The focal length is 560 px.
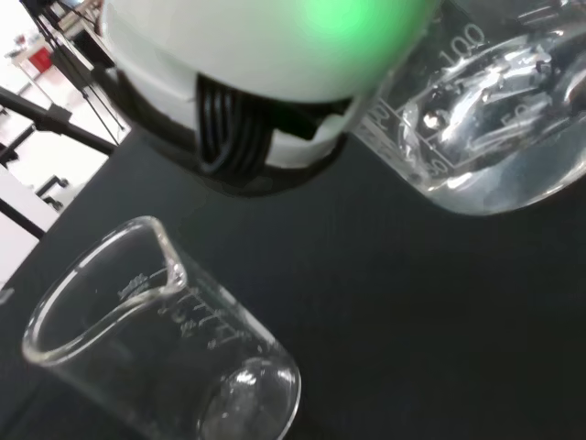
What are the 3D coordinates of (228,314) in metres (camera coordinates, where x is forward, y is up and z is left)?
(0.225, -0.038, 0.027)

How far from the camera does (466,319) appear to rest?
227 mm

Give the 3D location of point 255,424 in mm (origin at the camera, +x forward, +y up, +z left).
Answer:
(238, -86, 17)

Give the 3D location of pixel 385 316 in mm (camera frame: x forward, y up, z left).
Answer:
(254, -43, -40)

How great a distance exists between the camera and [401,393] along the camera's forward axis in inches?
8.66

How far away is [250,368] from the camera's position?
0.232 metres

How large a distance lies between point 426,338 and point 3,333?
0.423 m

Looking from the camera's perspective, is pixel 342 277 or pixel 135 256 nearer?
pixel 135 256

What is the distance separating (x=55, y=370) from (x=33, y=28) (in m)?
6.851

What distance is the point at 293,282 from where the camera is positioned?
1.022 ft

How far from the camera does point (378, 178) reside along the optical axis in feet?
1.106

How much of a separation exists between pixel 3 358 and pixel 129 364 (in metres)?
0.328

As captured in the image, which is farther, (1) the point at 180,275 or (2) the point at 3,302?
(2) the point at 3,302

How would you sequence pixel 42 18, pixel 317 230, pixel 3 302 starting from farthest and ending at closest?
pixel 42 18 → pixel 3 302 → pixel 317 230

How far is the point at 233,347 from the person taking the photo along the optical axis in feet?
0.735

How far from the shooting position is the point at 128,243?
0.241 metres

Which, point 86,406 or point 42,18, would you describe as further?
point 42,18

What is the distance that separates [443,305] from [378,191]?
10.5 centimetres

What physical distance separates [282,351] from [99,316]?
0.266ft

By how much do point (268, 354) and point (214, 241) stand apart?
17.3cm

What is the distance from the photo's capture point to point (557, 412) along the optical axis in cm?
18.2

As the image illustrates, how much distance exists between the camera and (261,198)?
40.7cm

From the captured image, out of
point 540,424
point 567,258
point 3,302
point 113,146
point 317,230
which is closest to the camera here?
point 540,424
